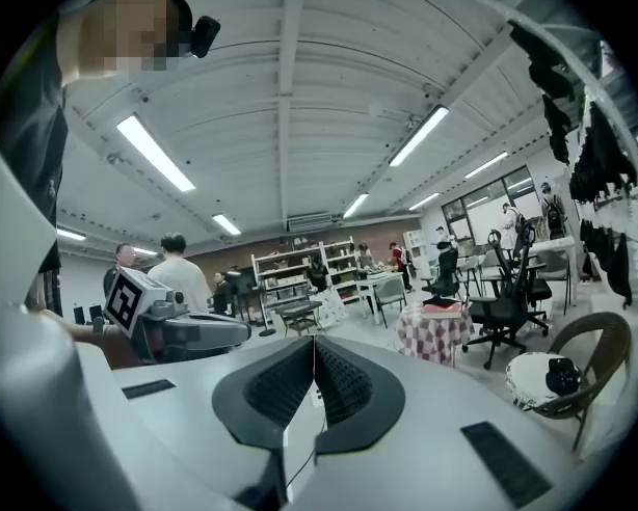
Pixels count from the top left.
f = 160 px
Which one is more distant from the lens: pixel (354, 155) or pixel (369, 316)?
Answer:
Pixel (369, 316).
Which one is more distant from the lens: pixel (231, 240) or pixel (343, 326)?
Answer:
Pixel (231, 240).
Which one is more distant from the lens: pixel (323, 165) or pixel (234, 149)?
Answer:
Pixel (323, 165).
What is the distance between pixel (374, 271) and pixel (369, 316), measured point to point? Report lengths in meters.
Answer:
0.86 meters.
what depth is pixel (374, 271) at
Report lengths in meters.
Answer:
2.76 meters.
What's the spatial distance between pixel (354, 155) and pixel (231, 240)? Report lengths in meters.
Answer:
3.68 meters.
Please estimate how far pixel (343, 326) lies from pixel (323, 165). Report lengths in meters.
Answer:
2.75 meters.
